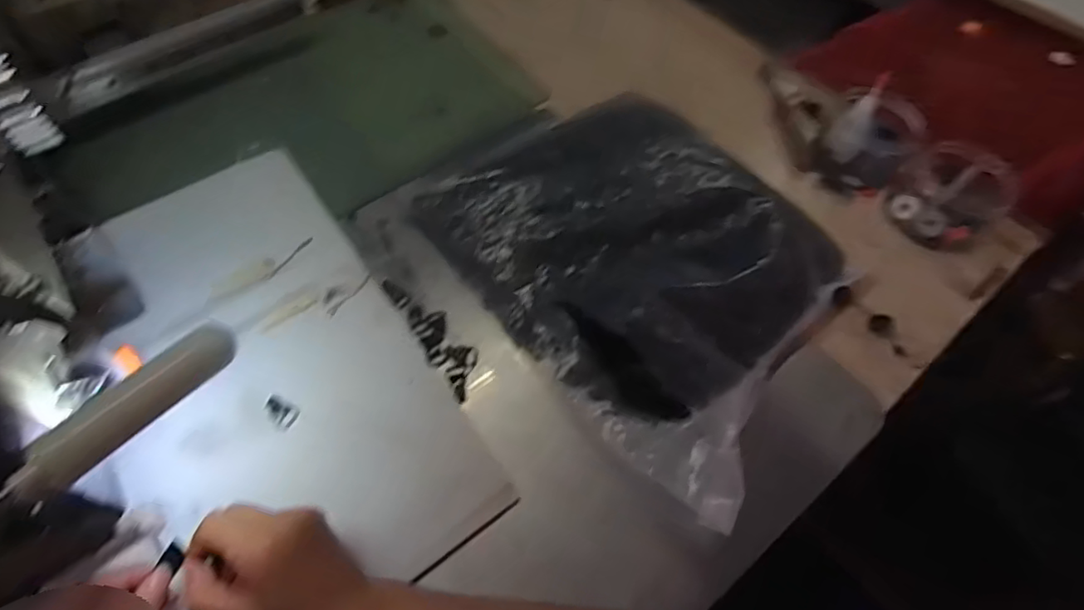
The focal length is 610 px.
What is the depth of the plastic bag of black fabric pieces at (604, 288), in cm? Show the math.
Edges: (415, 193), (736, 514)
True span ≈ 38.1 cm
Span in pixels = √((736 - 415)² + (514 - 193)²) = 454 px
Distance = focal length × true span / span in pixels = 610 × 38.1 / 454 = 51.2 cm
